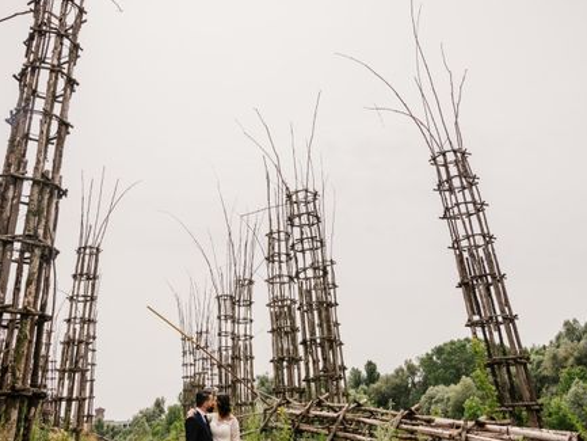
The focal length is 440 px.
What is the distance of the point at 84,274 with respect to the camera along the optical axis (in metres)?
17.2

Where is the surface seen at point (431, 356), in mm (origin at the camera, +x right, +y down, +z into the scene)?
(13241, 12933, 40255)

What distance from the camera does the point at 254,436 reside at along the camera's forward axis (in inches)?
383

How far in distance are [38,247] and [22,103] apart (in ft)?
8.21

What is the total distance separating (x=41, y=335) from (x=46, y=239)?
154 centimetres

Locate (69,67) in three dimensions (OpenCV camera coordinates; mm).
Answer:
(-4040, -2774, 8320)

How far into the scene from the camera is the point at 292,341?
1554 centimetres

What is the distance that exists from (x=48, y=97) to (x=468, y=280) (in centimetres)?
913

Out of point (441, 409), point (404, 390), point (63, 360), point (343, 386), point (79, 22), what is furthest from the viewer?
point (404, 390)

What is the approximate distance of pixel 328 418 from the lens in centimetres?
768

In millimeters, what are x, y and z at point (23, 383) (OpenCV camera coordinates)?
(-3940, 2408, 6608)

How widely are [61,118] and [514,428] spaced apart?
27.8ft

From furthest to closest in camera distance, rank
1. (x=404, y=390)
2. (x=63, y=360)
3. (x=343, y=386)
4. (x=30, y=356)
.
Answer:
(x=404, y=390) > (x=63, y=360) > (x=343, y=386) > (x=30, y=356)

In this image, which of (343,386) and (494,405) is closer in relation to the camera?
(494,405)

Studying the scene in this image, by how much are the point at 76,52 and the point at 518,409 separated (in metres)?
11.0

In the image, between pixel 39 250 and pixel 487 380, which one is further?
pixel 487 380

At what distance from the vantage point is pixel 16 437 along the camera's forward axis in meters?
6.66

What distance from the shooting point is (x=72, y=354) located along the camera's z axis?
55.1ft

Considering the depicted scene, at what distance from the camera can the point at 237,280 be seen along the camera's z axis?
17.1 meters

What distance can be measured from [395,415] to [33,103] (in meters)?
7.98

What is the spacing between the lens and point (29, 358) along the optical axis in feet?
22.3

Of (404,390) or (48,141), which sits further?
(404,390)

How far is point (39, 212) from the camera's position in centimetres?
738
